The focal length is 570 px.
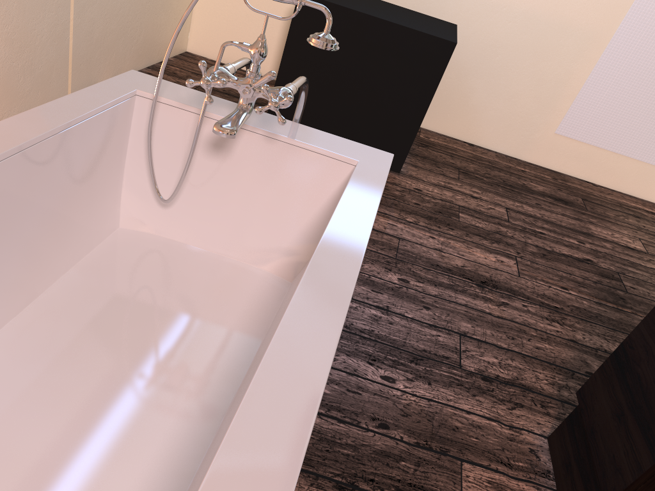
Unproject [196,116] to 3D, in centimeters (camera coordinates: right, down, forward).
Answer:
(-35, -41, 153)

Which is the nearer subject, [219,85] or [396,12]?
[219,85]

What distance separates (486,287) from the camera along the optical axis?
2.53 metres

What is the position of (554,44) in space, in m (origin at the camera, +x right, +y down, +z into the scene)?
(1.55, -1.53, 3.87)

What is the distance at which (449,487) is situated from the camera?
157 cm

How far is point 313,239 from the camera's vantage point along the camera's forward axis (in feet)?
5.26

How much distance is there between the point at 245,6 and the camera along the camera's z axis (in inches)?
163

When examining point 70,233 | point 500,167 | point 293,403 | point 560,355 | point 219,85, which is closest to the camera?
point 293,403

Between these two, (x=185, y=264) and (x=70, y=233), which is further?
(x=185, y=264)

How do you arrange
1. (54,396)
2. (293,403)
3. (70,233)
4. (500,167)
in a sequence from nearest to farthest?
(293,403) → (54,396) → (70,233) → (500,167)

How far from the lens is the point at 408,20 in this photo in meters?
3.19

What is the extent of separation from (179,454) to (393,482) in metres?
0.69

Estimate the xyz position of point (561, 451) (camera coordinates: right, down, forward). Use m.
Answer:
(0.71, 0.55, 1.72)

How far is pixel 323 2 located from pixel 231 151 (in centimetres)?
182

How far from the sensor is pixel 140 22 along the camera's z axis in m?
3.50

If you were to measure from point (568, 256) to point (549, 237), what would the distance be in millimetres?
191

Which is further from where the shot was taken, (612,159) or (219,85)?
(612,159)

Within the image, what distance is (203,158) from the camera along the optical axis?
5.13 ft

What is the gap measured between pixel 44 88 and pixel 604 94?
3.56 m

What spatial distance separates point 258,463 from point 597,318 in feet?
7.61

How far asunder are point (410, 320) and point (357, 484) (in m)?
0.80

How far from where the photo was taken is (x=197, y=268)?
5.11 ft

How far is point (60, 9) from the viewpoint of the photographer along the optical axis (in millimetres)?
2694
